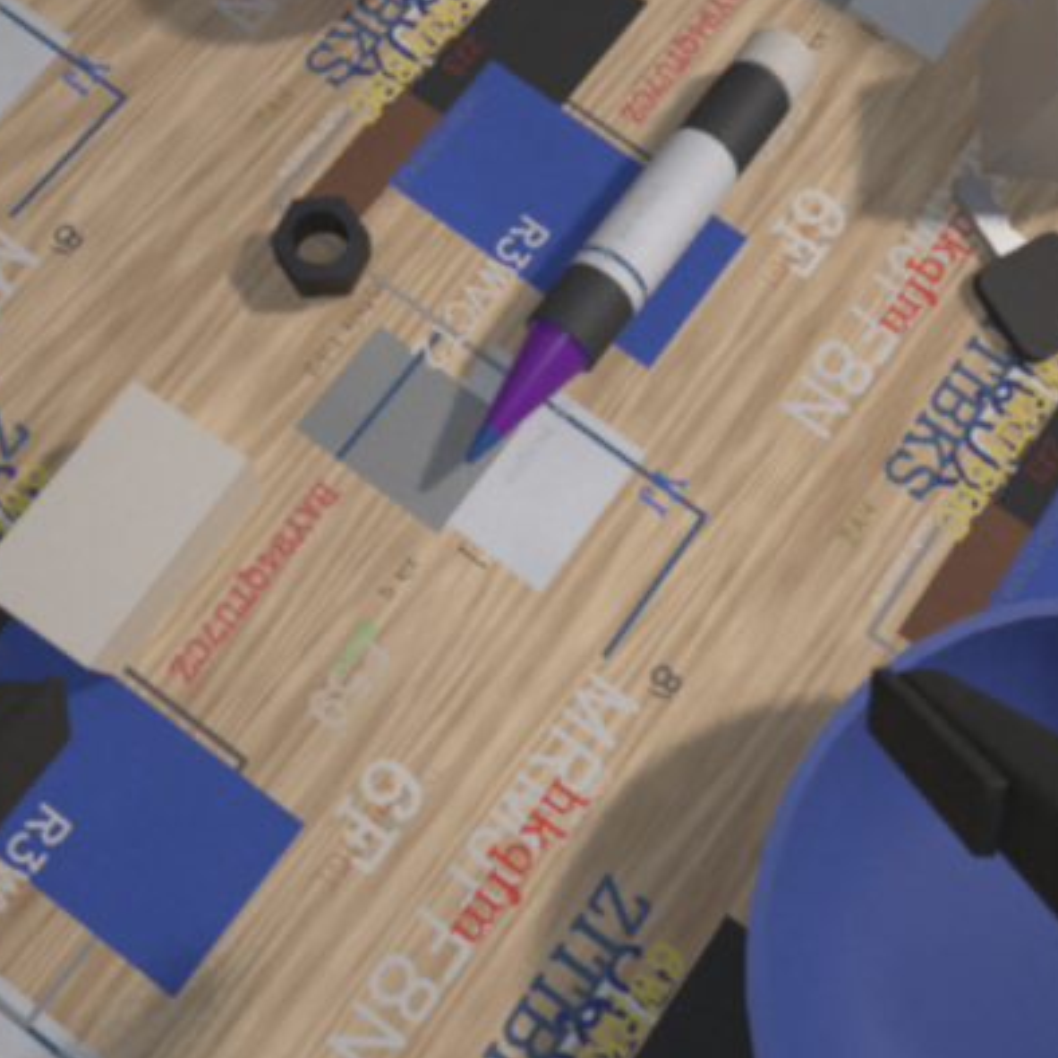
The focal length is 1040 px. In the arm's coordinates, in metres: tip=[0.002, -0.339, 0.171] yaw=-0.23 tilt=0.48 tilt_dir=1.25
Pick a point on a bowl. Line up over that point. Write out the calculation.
Bowl: pixel (962, 968)
Spot straight below the gripper: (449, 724)
Offset right in the picture ≈ 0.104 m
Offset up in the picture ≈ -0.050 m
Picture right, in the arm's axes = (cos(yaw), sin(yaw)) = (cos(-0.23), sin(-0.23)) = (0.974, -0.228)
Picture up, in the arm's axes = (-sin(yaw), cos(yaw)) = (0.228, 0.974)
Move = offset right · picture right + offset up · picture up = 0.104 · (0.974, -0.228) + (-0.050) · (0.228, 0.974) = (0.090, -0.072) m
New position = tip + move = (0.002, -0.339) + (0.090, -0.072) = (0.092, -0.411) m
Distance to move = √(0.090² + (-0.072)²) = 0.115 m
Lined up before the move (within 0.02 m)? 0.115 ≥ 0.02, so no
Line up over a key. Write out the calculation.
Key: pixel (1032, 280)
Spot straight below the gripper: (449, 724)
Offset right in the picture ≈ 0.137 m
Offset up in the picture ≈ 0.101 m
Picture right, in the arm's axes = (cos(yaw), sin(yaw)) = (cos(-0.23), sin(-0.23)) = (0.974, -0.228)
Picture up, in the arm's axes = (-sin(yaw), cos(yaw)) = (0.228, 0.974)
Move = offset right · picture right + offset up · picture up = 0.137 · (0.974, -0.228) + 0.101 · (0.228, 0.974) = (0.156, 0.067) m
New position = tip + move = (0.002, -0.339) + (0.156, 0.067) = (0.158, -0.272) m
Distance to move = √(0.156² + 0.067²) = 0.170 m
Lined up before the move (within 0.02 m)? 0.170 ≥ 0.02, so no
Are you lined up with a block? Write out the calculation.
Block: pixel (119, 530)
Spot straight below the gripper: (449, 724)
Offset right in the picture ≈ -0.065 m
Offset up in the picture ≈ 0.038 m
Picture right, in the arm's axes = (cos(yaw), sin(yaw)) = (cos(-0.23), sin(-0.23)) = (0.974, -0.228)
Picture up, in the arm's axes = (-sin(yaw), cos(yaw)) = (0.228, 0.974)
Move = offset right · picture right + offset up · picture up = -0.065 · (0.974, -0.228) + 0.038 · (0.228, 0.974) = (-0.055, 0.052) m
New position = tip + move = (0.002, -0.339) + (-0.055, 0.052) = (-0.053, -0.287) m
Distance to move = √((-0.055)² + 0.052²) = 0.076 m
Lined up (within 0.02 m)? 0.076 ≥ 0.02, so no
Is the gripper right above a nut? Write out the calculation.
Nut: pixel (312, 224)
Spot straight below the gripper: (449, 724)
Offset right in the picture ≈ -0.030 m
Offset up in the picture ≈ 0.112 m
Picture right, in the arm's axes = (cos(yaw), sin(yaw)) = (cos(-0.23), sin(-0.23)) = (0.974, -0.228)
Picture up, in the arm's axes = (-sin(yaw), cos(yaw)) = (0.228, 0.974)
Move = offset right · picture right + offset up · picture up = -0.030 · (0.974, -0.228) + 0.112 · (0.228, 0.974) = (-0.004, 0.116) m
New position = tip + move = (0.002, -0.339) + (-0.004, 0.116) = (-0.002, -0.223) m
Distance to move = √((-0.004)² + 0.116²) = 0.116 m
Lined up (within 0.02 m)? 0.116 ≥ 0.02, so no
